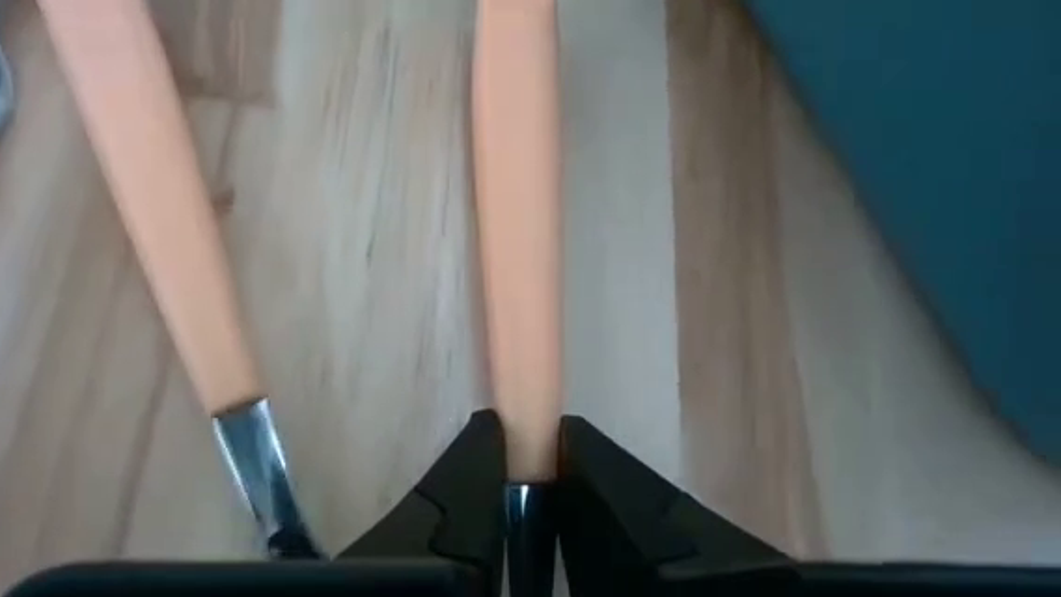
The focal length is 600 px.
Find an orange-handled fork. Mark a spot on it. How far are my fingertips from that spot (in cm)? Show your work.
Where the fingertips would meet: pixel (529, 440), depth ≈ 10.9 cm
Orange-handled fork: pixel (519, 224), depth ≈ 11.6 cm
Forward = object depth - fingertip depth = 11.6 - 10.9 = 0.7 cm
Right of the fingertips ≈ -0.1 cm
Down from the fingertips ≈ -4.0 cm
Distance = √(forward² + right² + down²) = √(0.7² + (-0.1)² + (-4.0)²) = 4.1 cm
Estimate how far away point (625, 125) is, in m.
0.135
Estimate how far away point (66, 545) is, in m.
0.095
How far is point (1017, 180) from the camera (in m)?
0.101
